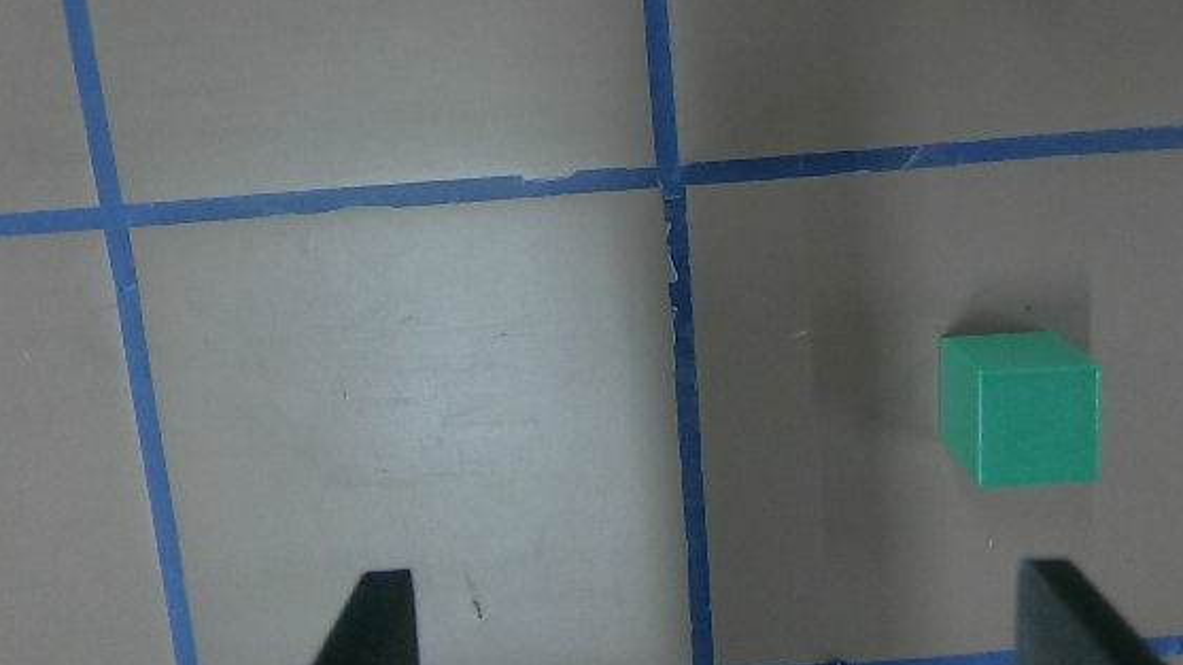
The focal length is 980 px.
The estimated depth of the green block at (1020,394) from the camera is 38.4cm.
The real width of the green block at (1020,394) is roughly 6.3cm.
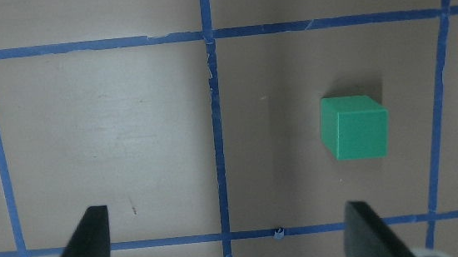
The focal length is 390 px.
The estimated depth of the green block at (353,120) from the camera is 36.6cm.
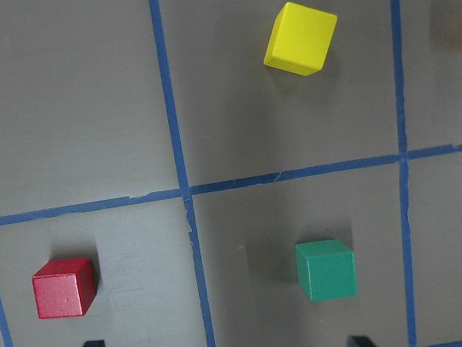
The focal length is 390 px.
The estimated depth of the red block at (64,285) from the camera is 40.7cm.
